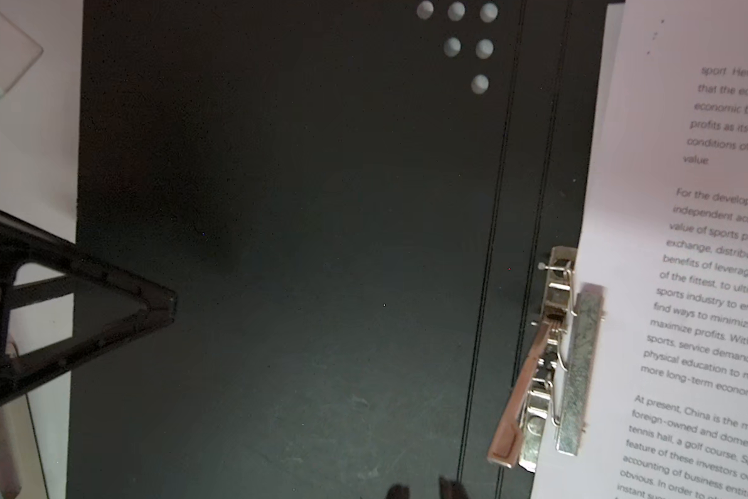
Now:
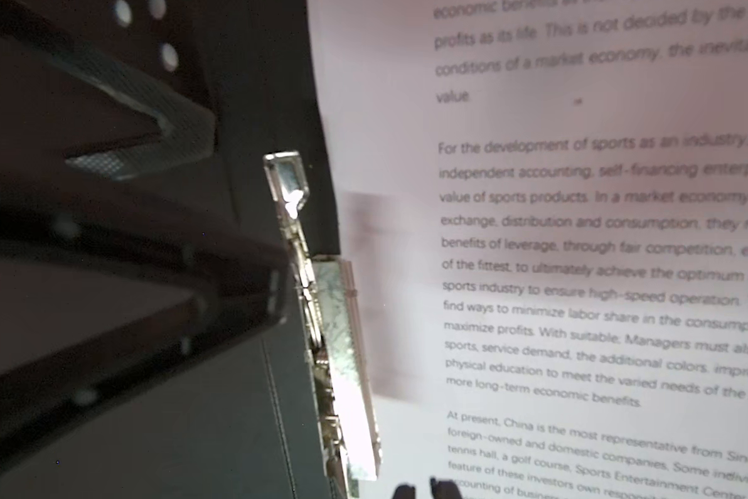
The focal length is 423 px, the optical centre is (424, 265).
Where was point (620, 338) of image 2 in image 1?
out of view
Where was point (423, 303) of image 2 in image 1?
[636, 302]
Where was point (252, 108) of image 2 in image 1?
[534, 142]
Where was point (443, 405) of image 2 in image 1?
[634, 389]
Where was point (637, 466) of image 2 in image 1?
out of view
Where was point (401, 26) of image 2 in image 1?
[667, 110]
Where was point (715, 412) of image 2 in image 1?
out of view
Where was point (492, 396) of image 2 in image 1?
[679, 386]
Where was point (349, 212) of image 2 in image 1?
[591, 226]
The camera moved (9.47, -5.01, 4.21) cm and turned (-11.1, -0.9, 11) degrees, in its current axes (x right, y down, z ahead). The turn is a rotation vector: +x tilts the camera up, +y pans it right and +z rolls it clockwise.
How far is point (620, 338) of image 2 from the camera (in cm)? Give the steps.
Same point in image 1: out of view, so can't triangulate
Depth by eye ≈ 12.5 cm
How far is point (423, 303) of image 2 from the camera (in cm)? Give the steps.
Same point in image 1: (636, 302)
Lens distortion: small
With the camera's turn undone = (636, 302) rotated by (11.1, 0.9, -11) degrees = (642, 178)
Parallax in x = 642 - 423 = 219 px
Pixels from centre = 642 - 424 = 218 px
Depth = (focal length · move right - pixels from centre · move ahead) / parallax = (423 · 9.47 - 218 · 4.21) / 219 = (4005.81 - 917.78) / 219 = 3088.03 / 219 = 14.1 cm
